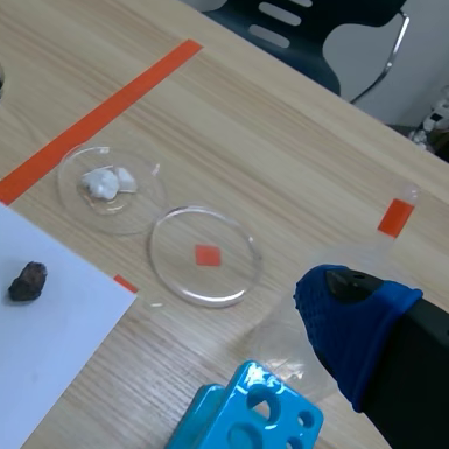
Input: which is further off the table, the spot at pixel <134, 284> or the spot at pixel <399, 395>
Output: The spot at pixel <399, 395>.
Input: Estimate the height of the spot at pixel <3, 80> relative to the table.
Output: 0.0 cm.
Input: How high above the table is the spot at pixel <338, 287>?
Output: 21.1 cm.
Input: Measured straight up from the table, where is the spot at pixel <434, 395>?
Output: 22.4 cm.
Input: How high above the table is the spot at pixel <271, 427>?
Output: 7.3 cm.
